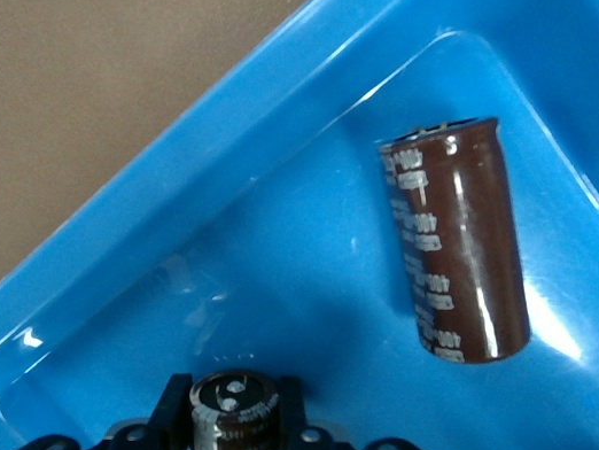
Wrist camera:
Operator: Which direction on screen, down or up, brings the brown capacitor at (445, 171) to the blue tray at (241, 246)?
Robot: Down
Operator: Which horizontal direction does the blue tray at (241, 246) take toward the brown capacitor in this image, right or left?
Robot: Right
